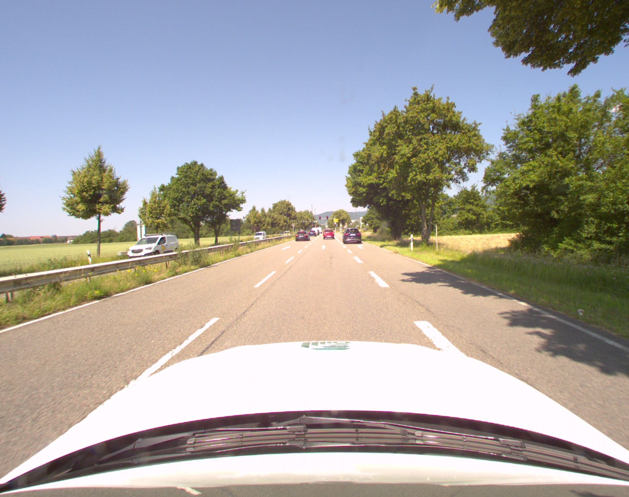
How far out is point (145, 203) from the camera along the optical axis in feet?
125

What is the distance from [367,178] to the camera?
30.4 m

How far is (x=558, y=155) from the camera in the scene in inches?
669

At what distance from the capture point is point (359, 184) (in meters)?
31.7

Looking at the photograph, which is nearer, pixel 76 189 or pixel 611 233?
pixel 611 233

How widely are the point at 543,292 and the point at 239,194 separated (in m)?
52.4

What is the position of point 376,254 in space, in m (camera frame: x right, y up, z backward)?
(3.75, -0.31, -18.14)

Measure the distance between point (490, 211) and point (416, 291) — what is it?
6515 cm

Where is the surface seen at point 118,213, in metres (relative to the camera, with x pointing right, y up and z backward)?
(-18.52, 3.28, -28.73)

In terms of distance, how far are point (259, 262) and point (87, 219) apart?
23.7m

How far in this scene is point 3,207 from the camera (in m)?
19.4

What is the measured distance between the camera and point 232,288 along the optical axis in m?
8.17

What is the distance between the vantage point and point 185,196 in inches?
1709

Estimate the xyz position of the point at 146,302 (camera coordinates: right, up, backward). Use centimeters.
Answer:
(-373, -116, -686)

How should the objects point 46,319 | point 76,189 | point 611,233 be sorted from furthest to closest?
point 76,189 > point 611,233 > point 46,319

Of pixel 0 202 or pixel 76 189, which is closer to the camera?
pixel 0 202

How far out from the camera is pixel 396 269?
11043 mm

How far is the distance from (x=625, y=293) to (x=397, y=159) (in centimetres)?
1316

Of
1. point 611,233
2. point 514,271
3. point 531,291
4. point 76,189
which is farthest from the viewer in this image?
point 76,189

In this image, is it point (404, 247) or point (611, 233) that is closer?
point (611, 233)

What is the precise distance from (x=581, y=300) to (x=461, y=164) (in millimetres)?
16919

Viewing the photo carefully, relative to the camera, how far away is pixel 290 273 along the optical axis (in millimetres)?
10781

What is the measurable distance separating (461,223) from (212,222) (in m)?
51.9
